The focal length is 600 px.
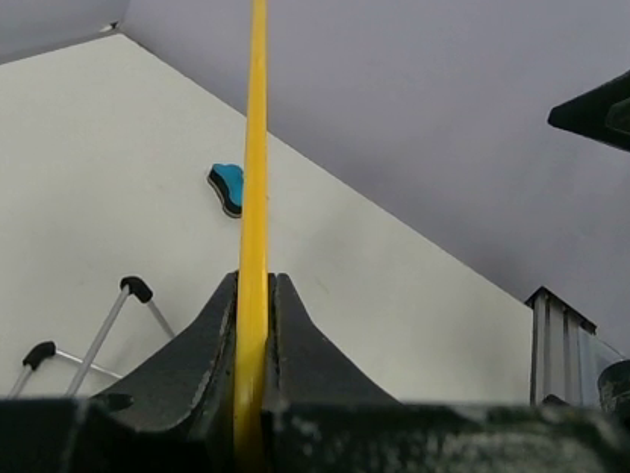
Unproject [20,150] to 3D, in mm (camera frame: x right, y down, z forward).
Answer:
(-289, -84, 566)

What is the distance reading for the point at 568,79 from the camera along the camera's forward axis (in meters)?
0.729

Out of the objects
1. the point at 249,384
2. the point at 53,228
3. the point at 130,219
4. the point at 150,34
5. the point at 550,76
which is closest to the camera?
the point at 249,384

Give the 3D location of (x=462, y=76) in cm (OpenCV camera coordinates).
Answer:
(18.9, -20.6, 76.9)

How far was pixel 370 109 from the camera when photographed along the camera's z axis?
2.721 ft

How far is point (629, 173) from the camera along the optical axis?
0.754 m

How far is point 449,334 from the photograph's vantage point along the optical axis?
689 mm

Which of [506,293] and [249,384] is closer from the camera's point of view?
[249,384]

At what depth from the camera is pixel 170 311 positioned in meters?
0.511

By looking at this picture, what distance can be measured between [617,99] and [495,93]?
13.29 inches

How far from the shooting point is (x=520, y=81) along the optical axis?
29.47 inches

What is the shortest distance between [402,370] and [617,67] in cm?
43.8

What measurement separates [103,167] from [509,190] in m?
0.523

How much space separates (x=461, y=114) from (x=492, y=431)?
79.7 centimetres

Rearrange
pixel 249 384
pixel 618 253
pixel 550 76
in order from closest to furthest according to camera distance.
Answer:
pixel 249 384, pixel 550 76, pixel 618 253

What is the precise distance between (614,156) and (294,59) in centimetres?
43.5

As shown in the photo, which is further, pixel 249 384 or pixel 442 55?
pixel 442 55

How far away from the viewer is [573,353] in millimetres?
786

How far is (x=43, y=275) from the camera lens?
0.473 meters

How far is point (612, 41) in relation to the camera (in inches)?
27.42

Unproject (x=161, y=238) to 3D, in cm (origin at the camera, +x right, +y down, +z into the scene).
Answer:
(-14.9, 0.2, 57.2)

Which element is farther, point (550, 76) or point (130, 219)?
point (550, 76)

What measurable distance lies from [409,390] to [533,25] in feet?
1.493
